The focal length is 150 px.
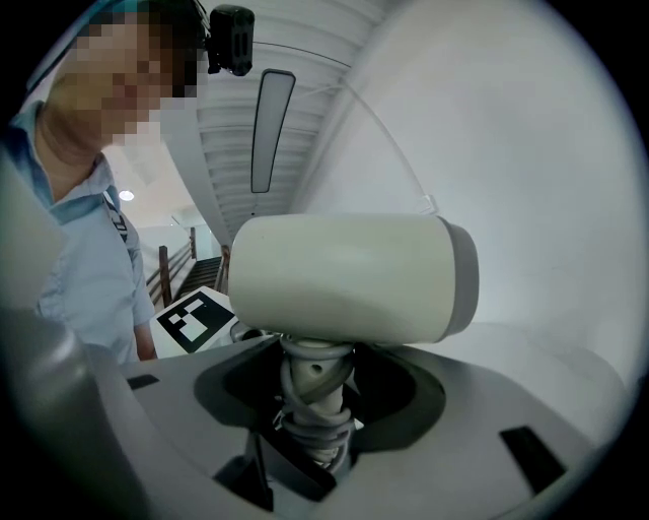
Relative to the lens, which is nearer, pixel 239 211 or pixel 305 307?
pixel 305 307

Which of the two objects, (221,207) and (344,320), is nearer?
(344,320)

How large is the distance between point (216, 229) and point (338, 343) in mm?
2951

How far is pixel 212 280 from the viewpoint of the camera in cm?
331.3

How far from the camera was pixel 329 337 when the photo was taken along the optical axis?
0.222 feet

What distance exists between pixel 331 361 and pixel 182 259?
5.160 metres

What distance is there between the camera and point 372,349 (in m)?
0.069

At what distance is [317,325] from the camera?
0.064 metres

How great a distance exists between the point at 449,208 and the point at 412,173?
0.266 meters

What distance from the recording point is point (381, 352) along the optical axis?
65 millimetres

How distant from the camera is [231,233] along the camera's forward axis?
9.750 feet

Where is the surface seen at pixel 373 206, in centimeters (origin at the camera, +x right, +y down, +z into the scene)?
(32.1, -35.4, 94.7)

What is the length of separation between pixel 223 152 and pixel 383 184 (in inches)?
61.61

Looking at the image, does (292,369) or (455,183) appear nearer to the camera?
(292,369)

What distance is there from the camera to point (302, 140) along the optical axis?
141.9 centimetres

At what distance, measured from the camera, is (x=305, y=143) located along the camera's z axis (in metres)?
1.472

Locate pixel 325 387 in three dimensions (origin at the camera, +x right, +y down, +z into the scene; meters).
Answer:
(0.000, 0.067, 0.067)
